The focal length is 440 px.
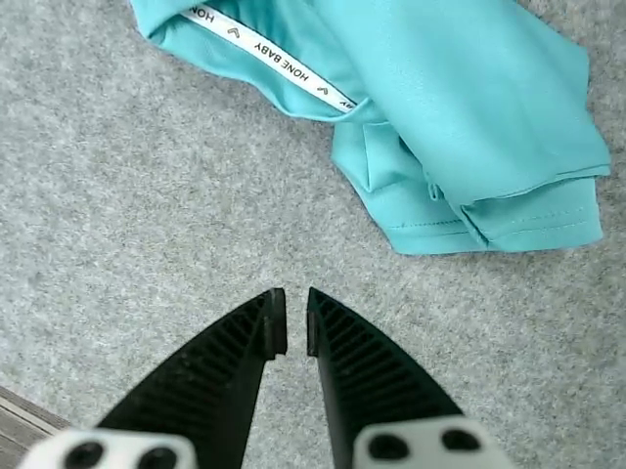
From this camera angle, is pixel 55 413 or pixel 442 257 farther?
pixel 55 413

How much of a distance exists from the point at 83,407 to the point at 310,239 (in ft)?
0.593

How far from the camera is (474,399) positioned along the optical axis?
26.9cm

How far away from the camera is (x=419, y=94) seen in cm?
17.1

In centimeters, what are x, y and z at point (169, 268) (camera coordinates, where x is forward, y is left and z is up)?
(25.7, 7.6, -2.2)

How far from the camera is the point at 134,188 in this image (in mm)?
246

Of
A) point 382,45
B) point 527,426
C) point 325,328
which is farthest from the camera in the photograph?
point 527,426

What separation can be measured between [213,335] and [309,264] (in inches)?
5.73

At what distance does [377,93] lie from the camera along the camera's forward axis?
174 millimetres

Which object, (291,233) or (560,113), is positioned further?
(291,233)

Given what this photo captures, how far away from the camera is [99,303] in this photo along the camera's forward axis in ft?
0.864

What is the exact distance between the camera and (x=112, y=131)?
0.239 m

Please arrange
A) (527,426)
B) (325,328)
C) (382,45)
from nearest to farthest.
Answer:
(325,328) < (382,45) < (527,426)

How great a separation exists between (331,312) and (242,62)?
13.2cm

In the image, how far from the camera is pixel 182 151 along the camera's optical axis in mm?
240

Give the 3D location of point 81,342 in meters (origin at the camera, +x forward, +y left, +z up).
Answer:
(0.270, 0.133, -0.068)

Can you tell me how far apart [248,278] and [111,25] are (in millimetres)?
150

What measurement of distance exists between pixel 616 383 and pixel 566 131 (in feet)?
0.567

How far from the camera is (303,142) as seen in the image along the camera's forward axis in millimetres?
236

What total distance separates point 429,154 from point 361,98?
0.049m

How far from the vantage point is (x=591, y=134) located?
18.5cm

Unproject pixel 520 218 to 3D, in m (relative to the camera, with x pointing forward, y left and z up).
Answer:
(0.204, -0.100, 0.005)

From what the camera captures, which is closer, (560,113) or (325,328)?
(325,328)
